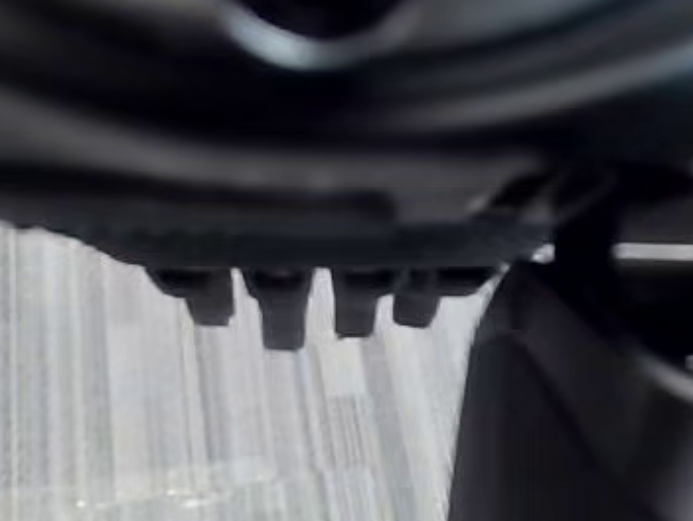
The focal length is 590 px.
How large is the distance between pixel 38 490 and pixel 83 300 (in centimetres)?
19.0

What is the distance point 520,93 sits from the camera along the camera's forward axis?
0.047 m

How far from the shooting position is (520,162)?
1.89 inches

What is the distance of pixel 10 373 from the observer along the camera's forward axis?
549 millimetres

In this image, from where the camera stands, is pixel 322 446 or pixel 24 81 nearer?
pixel 24 81

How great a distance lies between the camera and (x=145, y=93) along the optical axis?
0.046 meters

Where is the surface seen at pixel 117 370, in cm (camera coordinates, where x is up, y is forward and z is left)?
(-11.1, 57.3, 22.9)

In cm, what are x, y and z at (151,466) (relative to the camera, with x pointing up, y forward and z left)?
(-20.0, 53.9, 18.9)

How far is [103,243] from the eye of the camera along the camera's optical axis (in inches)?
2.39

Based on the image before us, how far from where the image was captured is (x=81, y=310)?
0.590 metres

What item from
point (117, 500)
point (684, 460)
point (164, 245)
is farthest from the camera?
point (117, 500)

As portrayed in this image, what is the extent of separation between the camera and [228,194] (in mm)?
49

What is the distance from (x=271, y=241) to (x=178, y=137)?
0.050 ft

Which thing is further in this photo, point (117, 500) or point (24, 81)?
point (117, 500)

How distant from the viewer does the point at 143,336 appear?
0.592 metres

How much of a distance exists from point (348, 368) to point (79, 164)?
59.6 cm

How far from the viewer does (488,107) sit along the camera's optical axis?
1.85 inches

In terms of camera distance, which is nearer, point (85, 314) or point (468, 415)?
point (468, 415)

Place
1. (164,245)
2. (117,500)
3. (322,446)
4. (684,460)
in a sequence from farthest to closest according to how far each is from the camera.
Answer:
(322,446), (117,500), (164,245), (684,460)

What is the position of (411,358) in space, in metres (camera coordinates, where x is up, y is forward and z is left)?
(-0.112, 0.655, -0.074)

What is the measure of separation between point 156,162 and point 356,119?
0.016 metres

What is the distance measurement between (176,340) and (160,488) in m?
0.150

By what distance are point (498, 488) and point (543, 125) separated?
0.031 metres
